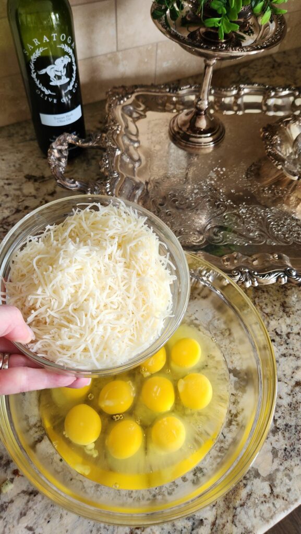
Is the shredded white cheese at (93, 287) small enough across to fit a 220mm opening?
yes

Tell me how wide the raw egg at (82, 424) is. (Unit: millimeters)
For the raw egg at (82, 424), the width is 39mm.

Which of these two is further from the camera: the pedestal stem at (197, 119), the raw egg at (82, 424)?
Of the pedestal stem at (197, 119) and the raw egg at (82, 424), the one sitting further away is the pedestal stem.

